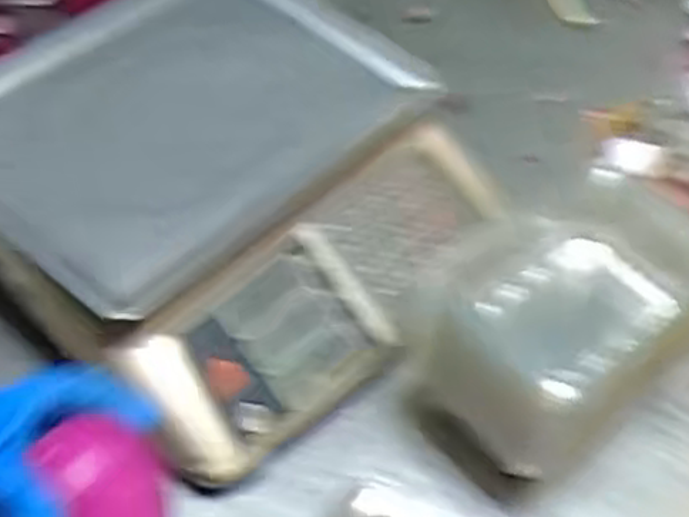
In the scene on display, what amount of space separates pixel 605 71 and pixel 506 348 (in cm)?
44.0

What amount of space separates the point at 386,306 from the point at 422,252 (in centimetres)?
4.7

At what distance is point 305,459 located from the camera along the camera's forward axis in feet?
2.275

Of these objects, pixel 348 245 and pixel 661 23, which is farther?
pixel 661 23

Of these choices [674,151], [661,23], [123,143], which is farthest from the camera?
[661,23]

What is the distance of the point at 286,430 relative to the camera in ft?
2.283

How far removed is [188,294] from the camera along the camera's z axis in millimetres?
681

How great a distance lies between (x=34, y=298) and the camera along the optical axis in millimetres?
687

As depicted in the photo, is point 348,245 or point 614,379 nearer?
point 614,379

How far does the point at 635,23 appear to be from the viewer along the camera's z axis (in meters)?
1.051

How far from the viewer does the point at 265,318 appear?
70.5 cm

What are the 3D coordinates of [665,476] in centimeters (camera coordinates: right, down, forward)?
(22.8, 15.5, 75.3)

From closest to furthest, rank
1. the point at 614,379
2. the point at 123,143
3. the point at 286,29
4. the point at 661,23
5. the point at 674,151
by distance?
the point at 614,379 < the point at 123,143 < the point at 286,29 < the point at 674,151 < the point at 661,23

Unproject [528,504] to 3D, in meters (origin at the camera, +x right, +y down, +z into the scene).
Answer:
(0.127, 0.169, 0.725)

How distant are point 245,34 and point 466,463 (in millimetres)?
353

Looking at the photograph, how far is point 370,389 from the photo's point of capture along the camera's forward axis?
0.755m

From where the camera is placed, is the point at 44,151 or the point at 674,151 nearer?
the point at 44,151

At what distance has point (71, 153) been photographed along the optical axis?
717mm

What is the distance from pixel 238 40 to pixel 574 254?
29.1cm

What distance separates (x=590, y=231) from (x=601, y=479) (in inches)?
6.89

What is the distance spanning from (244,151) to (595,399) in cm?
30.0

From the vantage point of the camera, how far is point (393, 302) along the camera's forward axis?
760 millimetres

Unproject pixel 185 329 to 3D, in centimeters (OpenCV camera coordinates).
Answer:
(-10.1, 4.6, 67.3)
